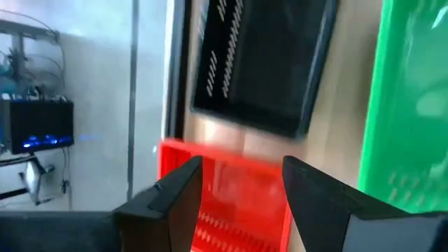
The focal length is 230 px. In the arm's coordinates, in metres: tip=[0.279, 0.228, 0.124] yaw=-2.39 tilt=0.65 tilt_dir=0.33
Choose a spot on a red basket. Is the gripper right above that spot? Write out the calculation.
Red basket: pixel (231, 203)
Where the gripper would land: (319, 134)
Gap right in the picture ≈ -0.106 m
Gap up in the picture ≈ -0.097 m
Picture right, in the arm's axes = (cos(yaw), sin(yaw)) = (cos(-2.39), sin(-2.39)) = (-0.731, -0.683)
Picture up, in the arm's axes = (-sin(yaw), cos(yaw)) = (0.683, -0.731)
Move = gap right * picture right + gap up * picture up = -0.106 * (-0.731, -0.683) + (-0.097) * (0.683, -0.731) = (0.011, 0.143) m
Target = tip + move = (0.279, 0.228) + (0.011, 0.143) = (0.290, 0.371) m
Length of the move = sqrt(0.011^2 + 0.143^2) = 0.143 m
Lined up (within 0.02 m)? 0.143 >= 0.02, so no
